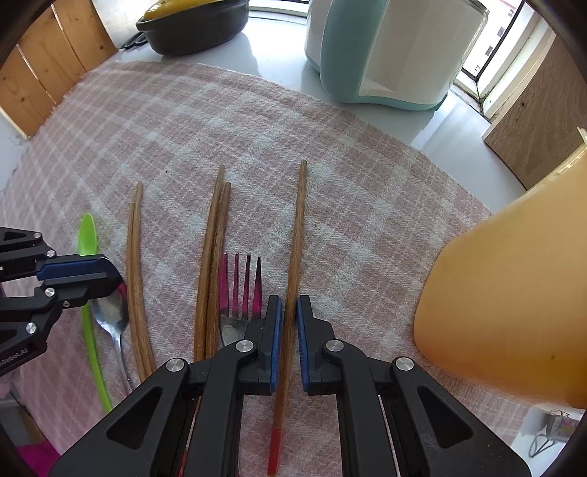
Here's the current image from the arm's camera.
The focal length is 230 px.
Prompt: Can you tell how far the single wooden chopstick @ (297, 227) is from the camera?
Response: around 137 mm

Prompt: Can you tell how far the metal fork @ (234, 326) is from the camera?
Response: around 121 mm

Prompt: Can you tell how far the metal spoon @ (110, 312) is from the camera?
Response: around 117 mm

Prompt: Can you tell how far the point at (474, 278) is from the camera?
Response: around 80 mm

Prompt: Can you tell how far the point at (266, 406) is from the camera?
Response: around 110 mm

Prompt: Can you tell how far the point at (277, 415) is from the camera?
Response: around 108 mm

